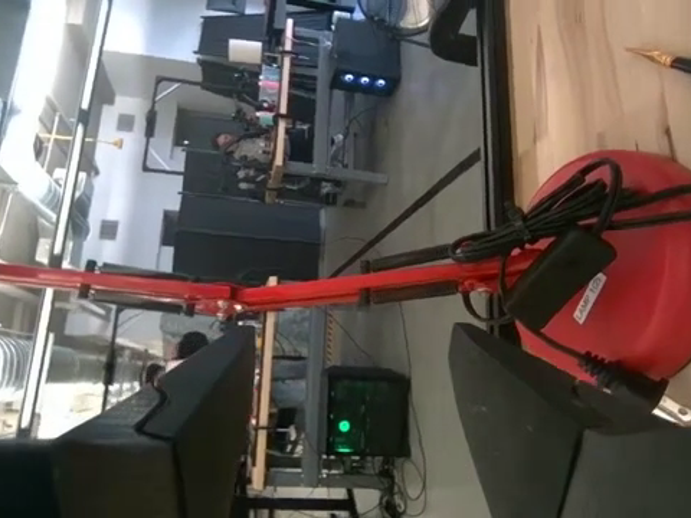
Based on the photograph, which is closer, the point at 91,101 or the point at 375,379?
the point at 375,379

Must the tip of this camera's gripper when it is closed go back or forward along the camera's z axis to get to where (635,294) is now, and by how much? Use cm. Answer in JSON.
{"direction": "forward", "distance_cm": 14.6}

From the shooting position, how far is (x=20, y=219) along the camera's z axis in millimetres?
3442

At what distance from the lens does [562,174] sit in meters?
0.32

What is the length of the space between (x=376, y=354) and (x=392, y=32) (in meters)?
2.22

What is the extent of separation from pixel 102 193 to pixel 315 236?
1.71m

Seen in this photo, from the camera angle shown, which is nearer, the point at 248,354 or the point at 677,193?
the point at 248,354

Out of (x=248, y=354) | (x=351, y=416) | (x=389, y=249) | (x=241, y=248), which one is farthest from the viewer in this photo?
(x=241, y=248)

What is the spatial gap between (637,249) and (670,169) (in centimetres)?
5.0

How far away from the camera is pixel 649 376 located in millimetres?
262

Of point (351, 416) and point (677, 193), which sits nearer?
point (677, 193)

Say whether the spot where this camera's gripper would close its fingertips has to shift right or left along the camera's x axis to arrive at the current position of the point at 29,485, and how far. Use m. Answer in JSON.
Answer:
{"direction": "left", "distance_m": 0.025}

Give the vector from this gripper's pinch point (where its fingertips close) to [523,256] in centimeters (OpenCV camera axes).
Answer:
(10.3, -2.1, 17.5)

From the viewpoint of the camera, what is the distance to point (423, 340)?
2.61m

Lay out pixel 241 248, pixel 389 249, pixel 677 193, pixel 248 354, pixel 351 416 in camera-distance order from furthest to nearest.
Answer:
1. pixel 241 248
2. pixel 389 249
3. pixel 351 416
4. pixel 677 193
5. pixel 248 354

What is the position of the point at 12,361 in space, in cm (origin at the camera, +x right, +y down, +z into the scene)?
(-239.8, 74.2, 313.1)

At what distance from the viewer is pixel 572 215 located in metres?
0.26

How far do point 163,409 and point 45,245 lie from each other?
4.22 meters

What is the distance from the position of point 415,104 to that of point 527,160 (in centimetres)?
280.4

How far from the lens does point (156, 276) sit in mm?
376

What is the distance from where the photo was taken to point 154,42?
11.399ft

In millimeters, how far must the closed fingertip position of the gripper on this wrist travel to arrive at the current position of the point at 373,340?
3381

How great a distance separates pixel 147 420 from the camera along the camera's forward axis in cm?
6.0

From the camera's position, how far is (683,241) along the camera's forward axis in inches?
9.54

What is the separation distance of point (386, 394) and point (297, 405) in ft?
1.95

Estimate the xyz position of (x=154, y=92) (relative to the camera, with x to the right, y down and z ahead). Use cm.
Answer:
(-153.5, -133.6, 362.7)

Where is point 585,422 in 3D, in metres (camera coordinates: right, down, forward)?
(0.032, 0.022, 0.066)
